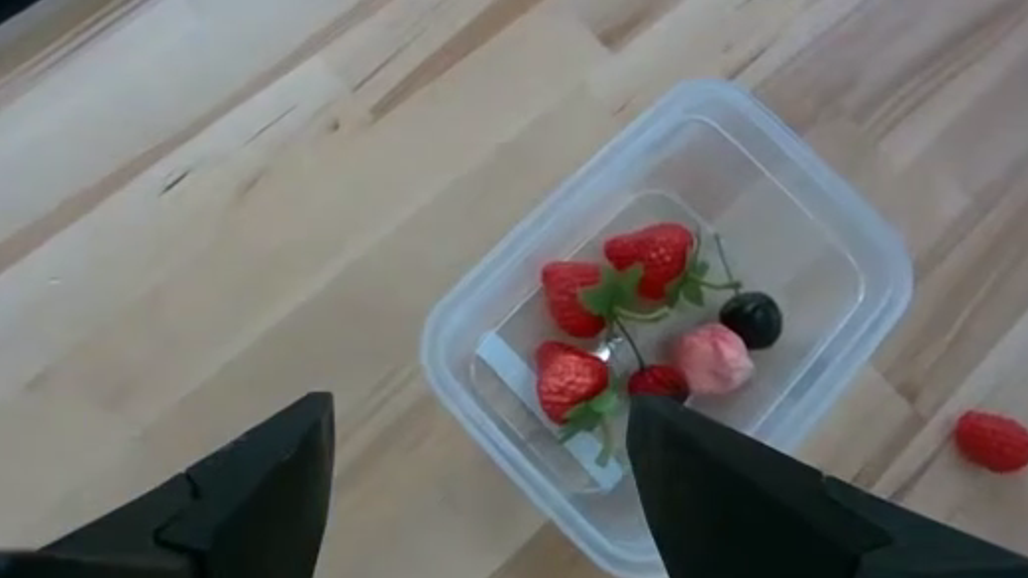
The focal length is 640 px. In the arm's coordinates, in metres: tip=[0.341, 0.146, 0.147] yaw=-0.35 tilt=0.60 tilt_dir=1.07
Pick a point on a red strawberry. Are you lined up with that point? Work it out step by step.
Red strawberry: pixel (997, 444)
Spot straight below the gripper: (424, 454)
Error right in the image ≈ 0.248 m
Error up in the image ≈ 0.003 m
Image right, in the arm's axes = (cos(yaw), sin(yaw)) = (cos(-0.35), sin(-0.35)) = (0.939, -0.343)
Image up, in the arm's axes = (-sin(yaw), cos(yaw)) = (0.343, 0.939)
Move = error right × image right + error up × image up = 0.248 × (0.939, -0.343) + 0.003 × (0.343, 0.939) = (0.234, -0.082) m
Target = tip + move = (0.341, 0.146) + (0.234, -0.082) = (0.575, 0.064) m
Length of the move = √(0.234² + (-0.082)²) = 0.248 m
Lined up (within 0.02 m)? 0.248 ≥ 0.02, so no
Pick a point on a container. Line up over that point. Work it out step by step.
Container: pixel (706, 167)
Spot straight below the gripper: (424, 454)
Error right in the image ≈ 0.133 m
Error up in the image ≈ 0.133 m
Image right, in the arm's axes = (cos(yaw), sin(yaw)) = (cos(-0.35), sin(-0.35)) = (0.939, -0.343)
Image up, in the arm's axes = (-sin(yaw), cos(yaw)) = (0.343, 0.939)
Move = error right × image right + error up × image up = 0.133 × (0.939, -0.343) + 0.133 × (0.343, 0.939) = (0.171, 0.079) m
Target = tip + move = (0.341, 0.146) + (0.171, 0.079) = (0.512, 0.225) m
Length of the move = √(0.171² + 0.079²) = 0.188 m
Lined up before the move (within 0.02 m)? 0.188 ≥ 0.02, so no
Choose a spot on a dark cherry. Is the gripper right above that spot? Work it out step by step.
Dark cherry: pixel (751, 315)
Spot straight below the gripper: (424, 454)
Error right in the image ≈ 0.136 m
Error up in the image ≈ 0.056 m
Image right, in the arm's axes = (cos(yaw), sin(yaw)) = (cos(-0.35), sin(-0.35)) = (0.939, -0.343)
Image up, in the arm's axes = (-sin(yaw), cos(yaw)) = (0.343, 0.939)
Move = error right × image right + error up × image up = 0.136 × (0.939, -0.343) + 0.056 × (0.343, 0.939) = (0.147, 0.006) m
Target = tip + move = (0.341, 0.146) + (0.147, 0.006) = (0.488, 0.152) m
Length of the move = √(0.147² + 0.006²) = 0.147 m
Lined up (within 0.02 m)? 0.147 ≥ 0.02, so no
